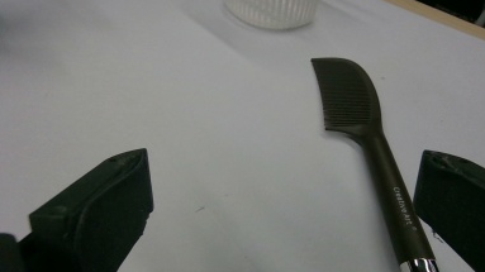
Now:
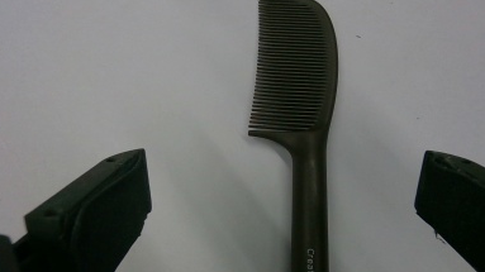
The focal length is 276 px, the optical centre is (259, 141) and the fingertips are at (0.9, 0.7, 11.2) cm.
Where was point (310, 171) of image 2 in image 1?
[377, 143]
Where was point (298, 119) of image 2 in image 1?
[357, 117]
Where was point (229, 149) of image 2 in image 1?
[311, 142]
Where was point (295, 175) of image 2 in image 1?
[365, 150]
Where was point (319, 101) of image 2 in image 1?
[368, 107]
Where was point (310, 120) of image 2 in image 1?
[366, 117]
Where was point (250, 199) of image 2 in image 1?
[331, 175]
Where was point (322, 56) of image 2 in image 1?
[363, 85]
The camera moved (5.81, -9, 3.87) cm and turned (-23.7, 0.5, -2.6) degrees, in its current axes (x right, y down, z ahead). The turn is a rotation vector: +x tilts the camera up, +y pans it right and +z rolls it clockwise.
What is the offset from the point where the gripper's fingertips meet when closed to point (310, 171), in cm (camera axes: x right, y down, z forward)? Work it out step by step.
Same point in image 1: (377, 143)
Lens distortion: small
Without the rotation = (377, 143) rotated by (23.7, -0.5, 2.6) degrees = (386, 29)
Disparity in y = 29 - 171 = -142 px
Pixels from centre = 29 - 141 = -112 px
Depth = (focal length · move down - pixels from centre · move ahead) / disparity = (276 · (-9) - (-112) · 3.87) / (-142) = (-2484 - (-433.44)) / (-142) = -2050.56 / (-142) = 14.4 cm
Right of the camera = (x - centre x) · depth / focal length = (310 - 259) · 14.4 / 276 = 2.7 cm
Down from the camera = (y - centre y) · depth / focal length = (171 - 141) · 14.4 / 276 = 1.6 cm
From the fingertips = (right, down, depth) - fingertips = (2.7, 1.6, 14.4) - (0.9, 0.7, 11.2) = (1.8, 0.9, 3.2) cm
Would the fingertips close on that exact spot? no
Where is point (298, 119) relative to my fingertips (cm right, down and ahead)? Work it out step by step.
Same point in image 1: (357, 117)
Lens distortion: small
Without the rotation = (357, 117) rotated by (23.7, -0.5, 2.6) degrees = (371, -4)
Disparity in y = -4 - 119 = -123 px
Pixels from centre = -4 - 141 = -145 px
Depth = (focal length · move down - pixels from centre · move ahead) / disparity = (276 · (-9) - (-145) · 3.87) / (-123) = (-2484 - (-561.15)) / (-123) = -1922.85 / (-123) = 15.6 cm
Right of the camera = (x - centre x) · depth / focal length = (298 - 259) · 15.6 / 276 = 2.2 cm
Down from the camera = (y - centre y) · depth / focal length = (119 - 141) · 15.6 / 276 = -1.2 cm
From the fingertips = (right, down, depth) - fingertips = (2.2, -1.2, 15.6) - (0.9, 0.7, 11.2) = (1.3, -1.9, 4.4) cm
Would the fingertips close on that exact spot? no
